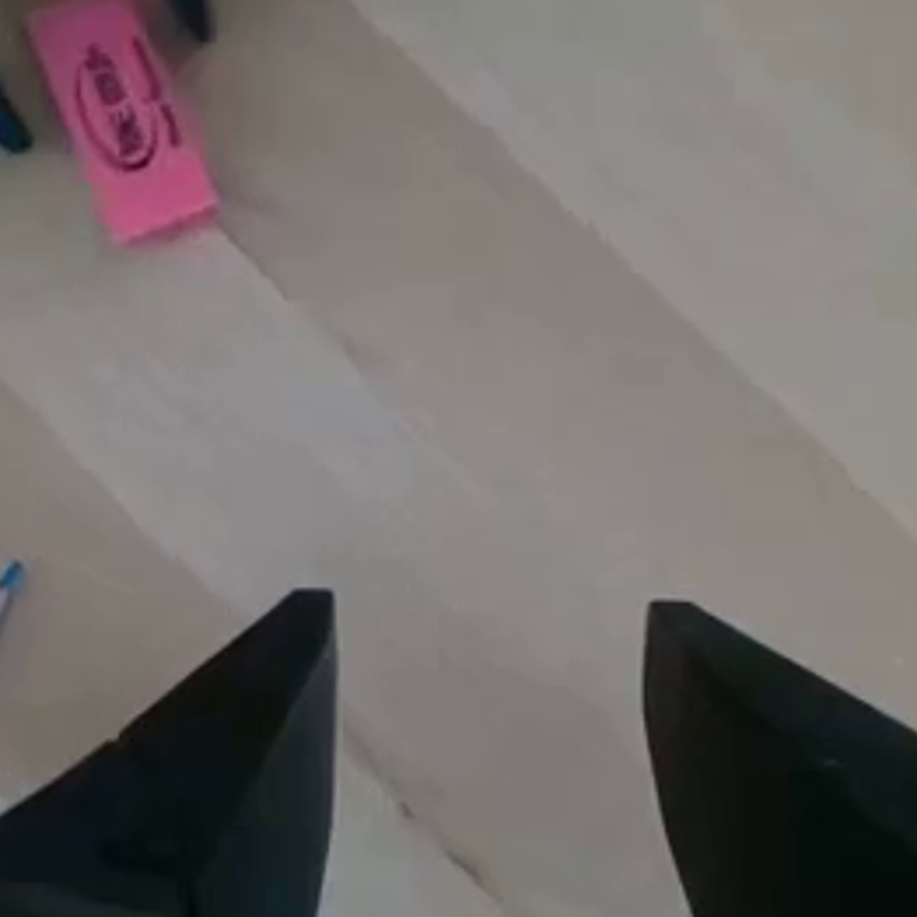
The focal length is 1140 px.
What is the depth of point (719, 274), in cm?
20.3
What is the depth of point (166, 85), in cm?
20.0
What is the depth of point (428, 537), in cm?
19.4
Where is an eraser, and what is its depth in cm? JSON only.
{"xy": [120, 117], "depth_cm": 19.9}
